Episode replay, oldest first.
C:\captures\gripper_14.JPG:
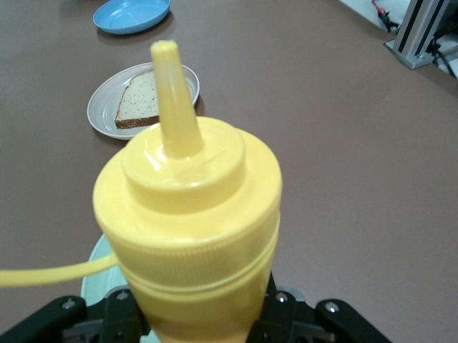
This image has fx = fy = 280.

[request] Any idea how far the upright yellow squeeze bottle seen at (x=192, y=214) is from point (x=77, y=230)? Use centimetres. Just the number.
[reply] 36.0
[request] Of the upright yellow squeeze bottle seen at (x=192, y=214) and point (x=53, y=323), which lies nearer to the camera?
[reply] upright yellow squeeze bottle seen at (x=192, y=214)
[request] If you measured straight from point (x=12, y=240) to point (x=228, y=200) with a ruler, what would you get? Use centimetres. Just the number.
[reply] 42.6
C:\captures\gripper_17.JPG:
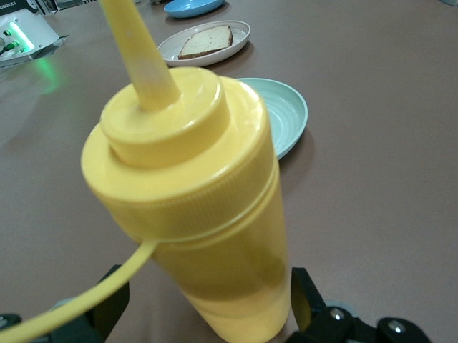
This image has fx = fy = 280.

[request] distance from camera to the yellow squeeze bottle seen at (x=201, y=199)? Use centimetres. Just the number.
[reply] 7.1
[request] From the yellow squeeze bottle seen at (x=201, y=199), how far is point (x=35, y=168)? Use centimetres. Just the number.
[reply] 42.9
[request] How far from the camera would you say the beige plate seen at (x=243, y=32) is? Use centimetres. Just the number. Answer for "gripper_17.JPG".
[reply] 57.2
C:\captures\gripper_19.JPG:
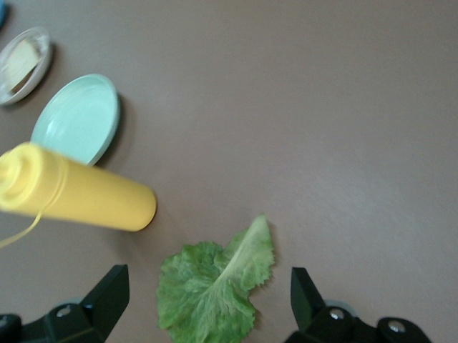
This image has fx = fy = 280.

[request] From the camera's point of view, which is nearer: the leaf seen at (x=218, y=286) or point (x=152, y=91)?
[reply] leaf seen at (x=218, y=286)
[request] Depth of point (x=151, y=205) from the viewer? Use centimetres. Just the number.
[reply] 36.4
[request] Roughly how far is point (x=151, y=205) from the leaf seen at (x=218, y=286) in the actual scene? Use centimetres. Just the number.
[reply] 14.1
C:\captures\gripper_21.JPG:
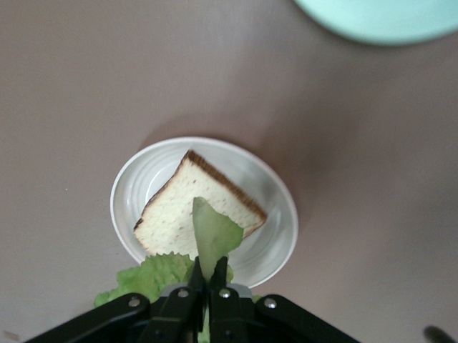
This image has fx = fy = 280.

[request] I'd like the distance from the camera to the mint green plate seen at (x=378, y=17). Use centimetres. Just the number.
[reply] 19.6
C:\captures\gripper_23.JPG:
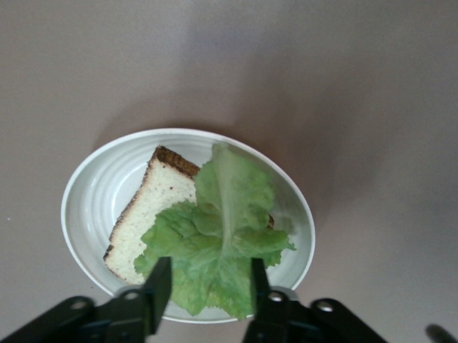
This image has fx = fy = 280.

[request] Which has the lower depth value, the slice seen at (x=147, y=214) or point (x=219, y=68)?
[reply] point (x=219, y=68)
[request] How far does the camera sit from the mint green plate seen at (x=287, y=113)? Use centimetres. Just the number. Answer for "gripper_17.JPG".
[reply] 34.6
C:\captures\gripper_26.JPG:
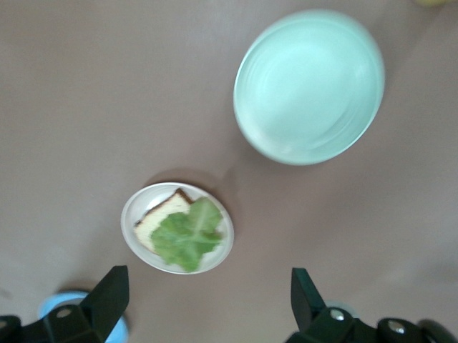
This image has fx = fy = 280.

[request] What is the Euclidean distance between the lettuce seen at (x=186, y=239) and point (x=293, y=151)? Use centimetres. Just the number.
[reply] 24.8
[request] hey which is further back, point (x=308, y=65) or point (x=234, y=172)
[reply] point (x=234, y=172)
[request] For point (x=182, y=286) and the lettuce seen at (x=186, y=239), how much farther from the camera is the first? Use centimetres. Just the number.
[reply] 8.2
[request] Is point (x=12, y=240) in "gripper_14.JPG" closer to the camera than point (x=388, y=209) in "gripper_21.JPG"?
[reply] No
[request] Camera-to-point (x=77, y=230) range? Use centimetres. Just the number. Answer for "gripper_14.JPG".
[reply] 36.5
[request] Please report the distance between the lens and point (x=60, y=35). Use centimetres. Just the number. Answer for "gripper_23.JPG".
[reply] 17.5
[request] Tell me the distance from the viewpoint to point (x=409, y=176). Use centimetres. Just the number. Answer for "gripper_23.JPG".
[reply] 20.8
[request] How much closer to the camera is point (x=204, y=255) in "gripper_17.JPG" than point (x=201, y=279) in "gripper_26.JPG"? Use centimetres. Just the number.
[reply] 48.6
